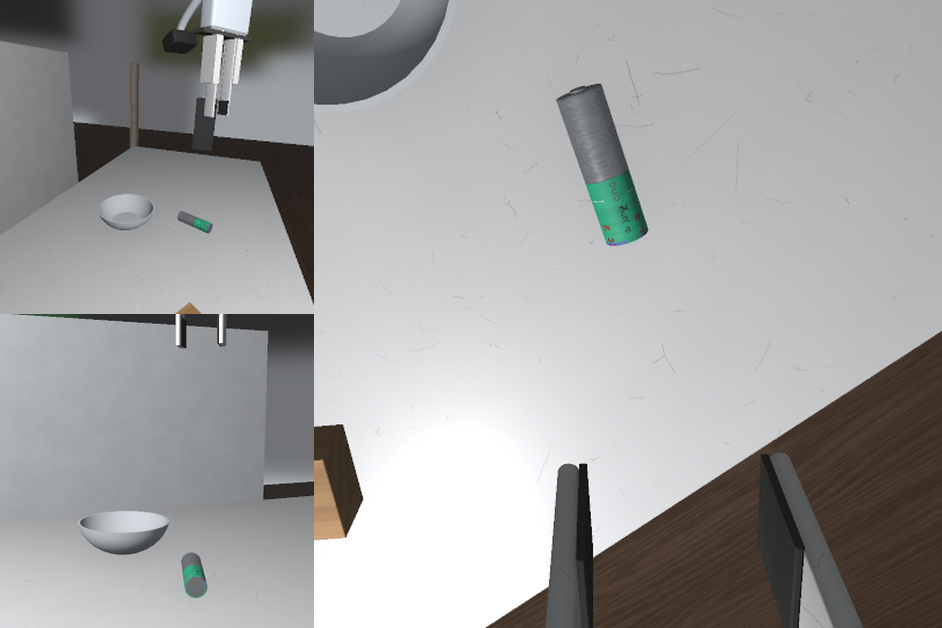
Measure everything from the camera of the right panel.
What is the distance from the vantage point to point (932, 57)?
0.324m

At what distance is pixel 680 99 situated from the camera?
1.067 feet

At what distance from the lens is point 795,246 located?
1.171ft

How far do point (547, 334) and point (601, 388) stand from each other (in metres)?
0.042

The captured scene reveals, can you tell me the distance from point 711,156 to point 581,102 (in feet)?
0.226

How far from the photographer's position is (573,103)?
0.304m

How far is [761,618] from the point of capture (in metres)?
1.566

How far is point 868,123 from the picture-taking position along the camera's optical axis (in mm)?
334

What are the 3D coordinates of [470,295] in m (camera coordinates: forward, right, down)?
(0.359, -0.080, -0.009)

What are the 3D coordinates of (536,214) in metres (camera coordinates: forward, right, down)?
(0.344, -0.044, -0.048)

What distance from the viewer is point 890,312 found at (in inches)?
14.73

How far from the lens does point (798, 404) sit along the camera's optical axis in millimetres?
394

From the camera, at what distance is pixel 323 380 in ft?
1.227

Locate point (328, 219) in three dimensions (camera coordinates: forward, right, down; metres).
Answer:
(0.340, -0.144, -0.045)

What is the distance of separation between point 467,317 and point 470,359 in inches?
0.95
